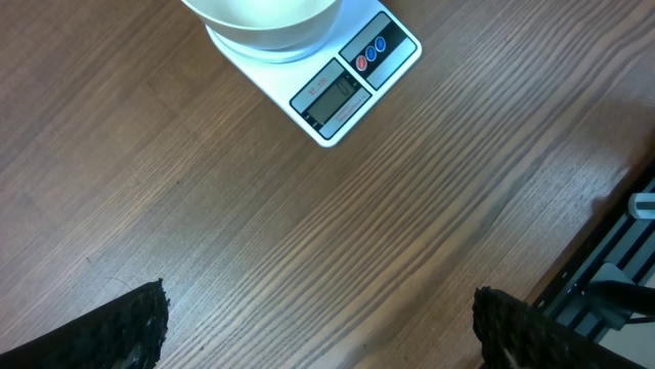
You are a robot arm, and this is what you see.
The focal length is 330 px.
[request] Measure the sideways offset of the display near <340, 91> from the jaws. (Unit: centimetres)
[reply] Measured sideways from the fingers, the position of the display near <340, 91> is 1.2 cm to the right.
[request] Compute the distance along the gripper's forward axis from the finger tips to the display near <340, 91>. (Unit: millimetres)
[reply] Counting only the direction the gripper points, the display near <340, 91> is ahead of the jaw tips by 270 mm.
